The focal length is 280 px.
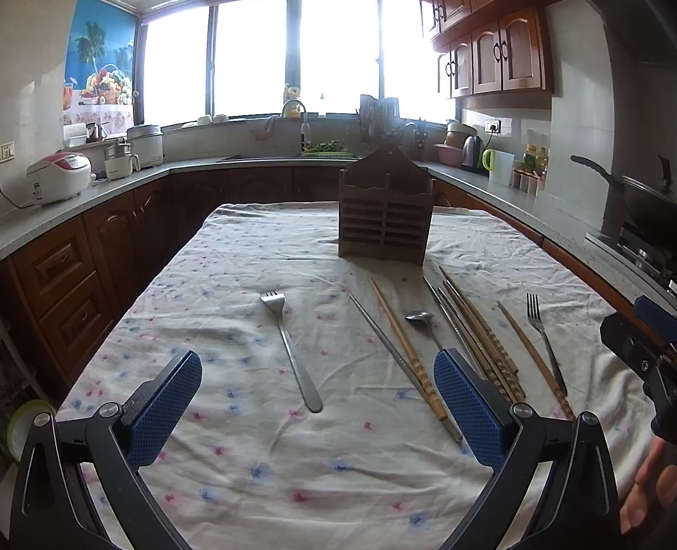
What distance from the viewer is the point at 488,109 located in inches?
58.57

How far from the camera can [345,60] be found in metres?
1.68

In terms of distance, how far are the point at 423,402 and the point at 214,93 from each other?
93.34 inches

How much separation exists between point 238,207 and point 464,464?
0.70m

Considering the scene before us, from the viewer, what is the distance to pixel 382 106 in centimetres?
156.2

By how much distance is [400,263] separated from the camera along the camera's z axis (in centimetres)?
44.9

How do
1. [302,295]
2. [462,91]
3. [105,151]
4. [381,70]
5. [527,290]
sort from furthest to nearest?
1. [381,70]
2. [462,91]
3. [105,151]
4. [527,290]
5. [302,295]

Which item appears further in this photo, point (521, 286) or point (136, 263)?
point (136, 263)

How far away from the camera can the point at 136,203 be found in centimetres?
103.6

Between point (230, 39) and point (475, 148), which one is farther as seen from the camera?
point (230, 39)

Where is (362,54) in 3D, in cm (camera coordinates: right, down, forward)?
(22.2, -165.4, 166.1)

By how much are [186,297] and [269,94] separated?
2.03 meters

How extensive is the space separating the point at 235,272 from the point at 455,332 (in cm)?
30.5

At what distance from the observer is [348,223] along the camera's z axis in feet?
1.43

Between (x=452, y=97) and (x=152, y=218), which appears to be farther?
(x=452, y=97)

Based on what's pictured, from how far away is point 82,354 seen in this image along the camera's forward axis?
68.0 centimetres

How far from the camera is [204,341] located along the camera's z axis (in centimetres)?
26.2

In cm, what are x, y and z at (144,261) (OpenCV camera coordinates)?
(-93.4, -6.1, 113.6)

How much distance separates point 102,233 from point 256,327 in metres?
1.00

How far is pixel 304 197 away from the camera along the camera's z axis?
1.44m

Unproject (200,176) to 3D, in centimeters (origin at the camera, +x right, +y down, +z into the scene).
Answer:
(-73.4, -53.1, 132.4)

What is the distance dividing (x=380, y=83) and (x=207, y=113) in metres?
1.35

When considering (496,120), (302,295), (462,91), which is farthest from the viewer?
(496,120)
